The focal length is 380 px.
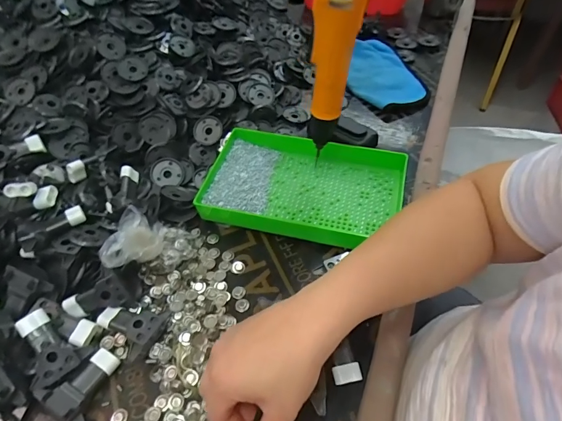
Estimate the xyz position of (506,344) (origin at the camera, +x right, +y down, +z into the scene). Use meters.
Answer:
(0.156, 0.093, 0.262)

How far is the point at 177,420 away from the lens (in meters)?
0.336

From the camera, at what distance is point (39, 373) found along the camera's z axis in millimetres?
345

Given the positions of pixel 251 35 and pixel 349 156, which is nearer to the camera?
pixel 349 156

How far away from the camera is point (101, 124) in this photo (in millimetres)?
510

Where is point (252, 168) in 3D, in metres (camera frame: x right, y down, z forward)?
(-0.038, -0.057, 0.511)

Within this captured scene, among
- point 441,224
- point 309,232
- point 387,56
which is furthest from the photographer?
point 387,56

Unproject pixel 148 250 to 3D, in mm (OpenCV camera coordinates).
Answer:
(-138, 42, 393)

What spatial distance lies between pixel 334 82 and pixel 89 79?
0.385 m

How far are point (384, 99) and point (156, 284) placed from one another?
469 millimetres

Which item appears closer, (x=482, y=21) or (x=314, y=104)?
(x=314, y=104)

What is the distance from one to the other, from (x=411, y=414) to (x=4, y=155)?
1.701 ft

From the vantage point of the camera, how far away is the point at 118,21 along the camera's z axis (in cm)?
59.5

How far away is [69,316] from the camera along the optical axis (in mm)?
383

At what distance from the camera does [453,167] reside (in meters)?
0.787

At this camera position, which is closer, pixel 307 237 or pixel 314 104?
pixel 314 104

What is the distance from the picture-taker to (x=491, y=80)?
2.033m

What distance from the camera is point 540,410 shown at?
0.724 ft

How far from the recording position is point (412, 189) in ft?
1.651

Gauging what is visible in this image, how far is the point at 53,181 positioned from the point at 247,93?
0.299 metres

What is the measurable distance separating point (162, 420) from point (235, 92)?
44.7cm

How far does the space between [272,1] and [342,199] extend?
630 millimetres

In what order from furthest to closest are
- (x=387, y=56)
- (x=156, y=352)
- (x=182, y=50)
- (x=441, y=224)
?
1. (x=387, y=56)
2. (x=182, y=50)
3. (x=156, y=352)
4. (x=441, y=224)
